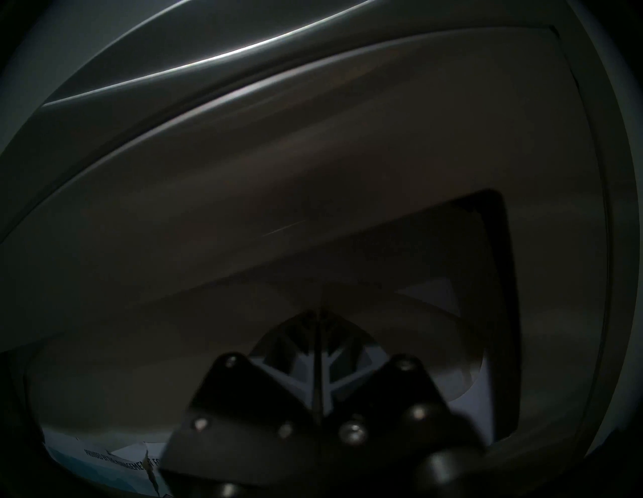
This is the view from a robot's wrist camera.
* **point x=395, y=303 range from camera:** 0.090 metres.
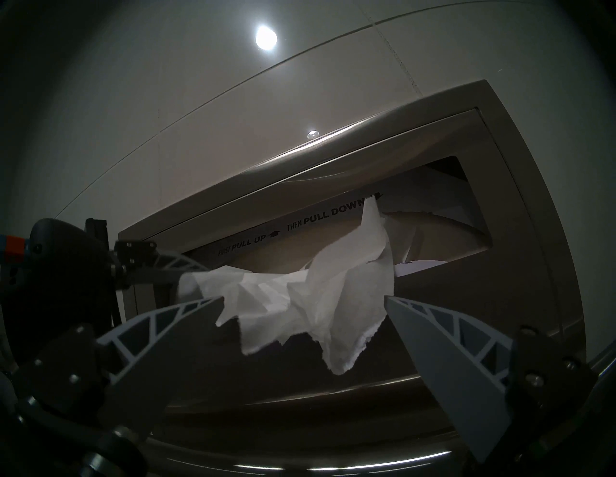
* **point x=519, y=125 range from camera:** 0.162 metres.
